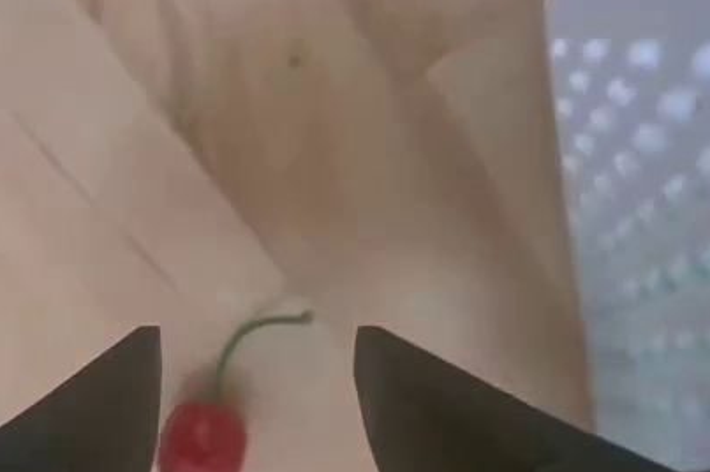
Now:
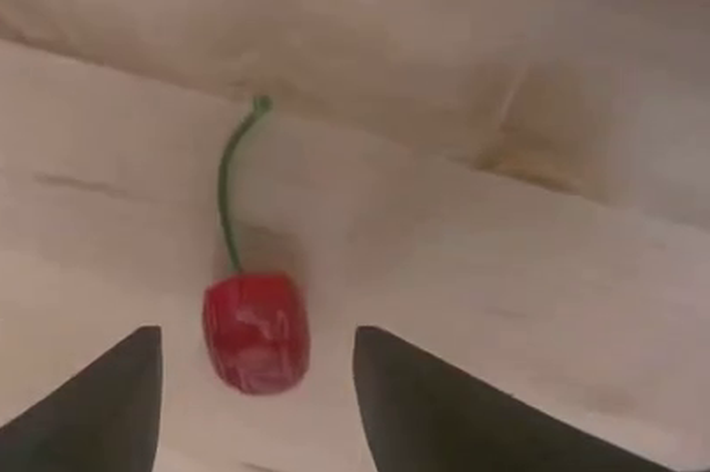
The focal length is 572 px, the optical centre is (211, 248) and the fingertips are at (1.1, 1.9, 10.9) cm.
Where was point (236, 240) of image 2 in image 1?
[226, 370]
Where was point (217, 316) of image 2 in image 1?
[183, 428]
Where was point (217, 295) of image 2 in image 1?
[188, 412]
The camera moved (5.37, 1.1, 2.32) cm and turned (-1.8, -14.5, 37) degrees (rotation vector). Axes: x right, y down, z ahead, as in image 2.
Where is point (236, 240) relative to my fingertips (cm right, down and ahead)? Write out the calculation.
In image 1: (226, 370)
Lens distortion: small
Corrected for the turn = (226, 370) rotated by (1.8, 14.5, -37) degrees = (434, 277)
Shift in x = 434 - 236 = 198 px
Pixels from centre = 434 - 211 = 223 px
Depth = (focal length * move right - pixels from centre * move ahead) / shift = (572 * 5.37 - 223 * 2.32) / 198 = (3071.64 - 517.36) / 198 = 2554.28 / 198 = 12.9 cm
Right of the camera = (x - centre x) * depth / focal length = (236 - 211) * 12.9 / 572 = 0.6 cm
Down from the camera = (y - centre y) * depth / focal length = (240 - 248) * 12.9 / 572 = -0.2 cm
Offset = (right, down, depth) - fingertips = (0.6, -0.2, 12.9) - (1.1, 1.9, 10.9) = (-0.5, -2.1, 2.0) cm
If I closed now, would that point be between the fingertips? no
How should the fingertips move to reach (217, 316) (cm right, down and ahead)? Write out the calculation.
In image 1: (183, 428)
Lens distortion: small
Corrected for the turn = (183, 428) rotated by (1.8, 14.5, -37) degrees = (433, 351)
Shift in x = 433 - 217 = 216 px
Pixels from centre = 433 - 211 = 222 px
Depth = (focal length * move right - pixels from centre * move ahead) / shift = (572 * 5.37 - 222 * 2.32) / 216 = (3071.64 - 515.04) / 216 = 2556.6 / 216 = 11.8 cm
Right of the camera = (x - centre x) * depth / focal length = (217 - 211) * 11.8 / 572 = 0.1 cm
Down from the camera = (y - centre y) * depth / focal length = (316 - 248) * 11.8 / 572 = 1.4 cm
Offset = (right, down, depth) - fingertips = (0.1, 1.4, 11.8) - (1.1, 1.9, 10.9) = (-1.0, -0.5, 0.9) cm
If I closed now, would that point be between the fingertips? maybe
